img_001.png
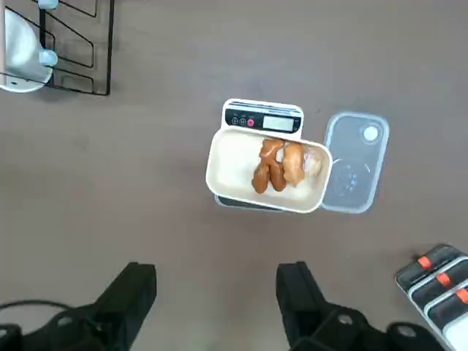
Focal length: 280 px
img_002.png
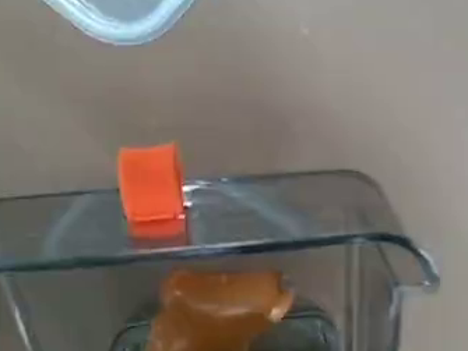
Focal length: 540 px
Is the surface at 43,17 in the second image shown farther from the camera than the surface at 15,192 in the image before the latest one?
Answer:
No
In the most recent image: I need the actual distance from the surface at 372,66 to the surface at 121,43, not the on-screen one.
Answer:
11.4 centimeters
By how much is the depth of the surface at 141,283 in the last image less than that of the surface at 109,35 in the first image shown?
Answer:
21.7 centimeters
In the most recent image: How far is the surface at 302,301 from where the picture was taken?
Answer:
30.3 centimeters
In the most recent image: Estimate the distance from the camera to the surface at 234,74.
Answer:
25.4 centimeters
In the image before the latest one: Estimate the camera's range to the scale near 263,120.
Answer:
52.0 centimeters
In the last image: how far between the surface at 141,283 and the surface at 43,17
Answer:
14.5 centimeters
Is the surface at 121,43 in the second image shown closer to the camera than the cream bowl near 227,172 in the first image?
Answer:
Yes
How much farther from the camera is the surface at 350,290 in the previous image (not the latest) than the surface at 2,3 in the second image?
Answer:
36.0 centimeters
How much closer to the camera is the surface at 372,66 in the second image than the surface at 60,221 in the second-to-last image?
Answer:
34.9 centimeters
